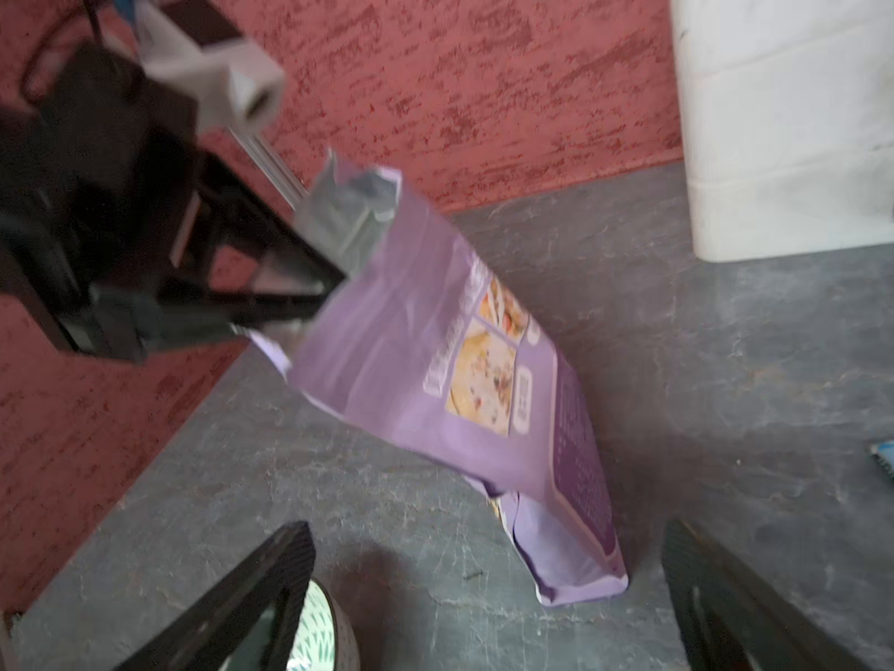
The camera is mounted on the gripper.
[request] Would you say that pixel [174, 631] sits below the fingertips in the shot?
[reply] yes
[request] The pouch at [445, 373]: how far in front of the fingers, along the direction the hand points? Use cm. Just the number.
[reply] 6.4
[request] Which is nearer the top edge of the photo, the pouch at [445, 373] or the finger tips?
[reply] the pouch at [445, 373]
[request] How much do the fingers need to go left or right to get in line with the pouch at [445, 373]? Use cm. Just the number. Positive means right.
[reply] -1.5
